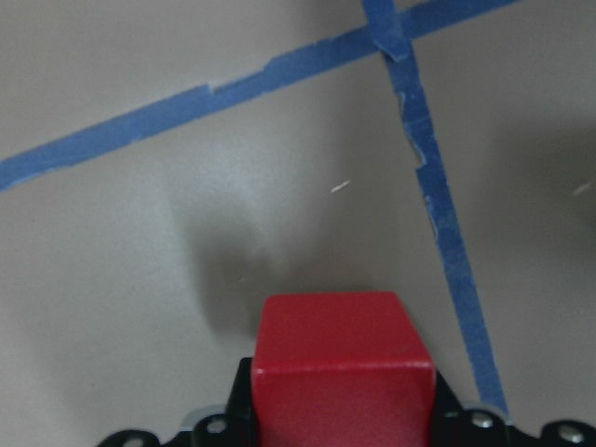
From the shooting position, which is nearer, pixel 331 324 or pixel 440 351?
pixel 331 324

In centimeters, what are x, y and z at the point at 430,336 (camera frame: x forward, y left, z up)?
(17.2, -5.2, -4.4)

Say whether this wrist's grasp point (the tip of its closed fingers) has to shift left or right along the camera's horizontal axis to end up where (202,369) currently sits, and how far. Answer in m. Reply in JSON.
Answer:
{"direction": "left", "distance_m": 0.052}

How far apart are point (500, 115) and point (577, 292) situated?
0.254 feet

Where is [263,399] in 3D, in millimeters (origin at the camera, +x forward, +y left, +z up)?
(119, 10, -48)

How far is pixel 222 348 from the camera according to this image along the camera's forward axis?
171mm

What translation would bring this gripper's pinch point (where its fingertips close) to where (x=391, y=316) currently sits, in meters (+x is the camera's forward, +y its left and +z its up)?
(-0.017, -0.018, 0.027)

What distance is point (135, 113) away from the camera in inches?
5.88

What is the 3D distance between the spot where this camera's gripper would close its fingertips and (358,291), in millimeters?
34

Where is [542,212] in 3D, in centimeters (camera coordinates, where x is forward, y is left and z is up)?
(16.1, -9.0, 0.5)

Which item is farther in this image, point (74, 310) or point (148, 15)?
point (74, 310)

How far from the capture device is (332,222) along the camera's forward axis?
160 mm

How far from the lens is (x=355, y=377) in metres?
0.118

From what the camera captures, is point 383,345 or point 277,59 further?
point 277,59

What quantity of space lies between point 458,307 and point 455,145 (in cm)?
6.3

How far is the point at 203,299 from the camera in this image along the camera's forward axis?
0.545ft

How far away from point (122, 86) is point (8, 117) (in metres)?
0.041

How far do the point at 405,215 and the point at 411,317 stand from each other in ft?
0.135

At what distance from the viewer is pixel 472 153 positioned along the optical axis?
15.5 cm

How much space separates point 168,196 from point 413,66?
3.83 inches

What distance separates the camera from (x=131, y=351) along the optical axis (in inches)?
6.73

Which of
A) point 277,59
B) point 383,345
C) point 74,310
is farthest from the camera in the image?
point 74,310

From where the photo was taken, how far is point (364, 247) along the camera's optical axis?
0.163m

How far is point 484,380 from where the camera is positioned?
0.581 feet

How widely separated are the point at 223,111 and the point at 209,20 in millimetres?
29

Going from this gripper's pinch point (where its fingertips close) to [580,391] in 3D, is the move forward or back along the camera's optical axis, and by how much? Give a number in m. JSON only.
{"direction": "forward", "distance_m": 0.019}

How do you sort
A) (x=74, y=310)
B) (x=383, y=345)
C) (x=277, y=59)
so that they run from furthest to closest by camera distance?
(x=74, y=310) > (x=277, y=59) > (x=383, y=345)
